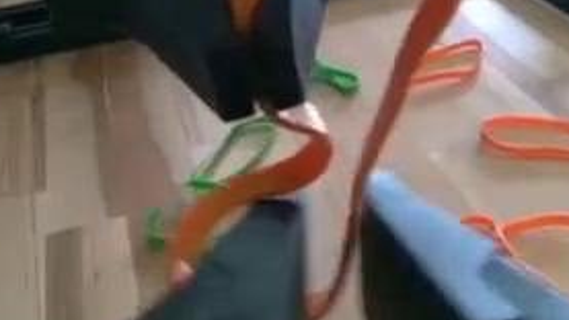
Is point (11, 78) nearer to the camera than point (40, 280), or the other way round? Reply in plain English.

Weighing point (40, 280) against point (11, 78) for camera distance, the nearer is point (40, 280).

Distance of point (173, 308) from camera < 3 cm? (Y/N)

N

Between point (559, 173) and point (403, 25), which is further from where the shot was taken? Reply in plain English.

Of the pair point (403, 25) and point (559, 173), the one farther out is point (403, 25).

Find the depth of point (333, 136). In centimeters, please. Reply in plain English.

Point (333, 136) lies at roughly 41.7 cm from the camera.

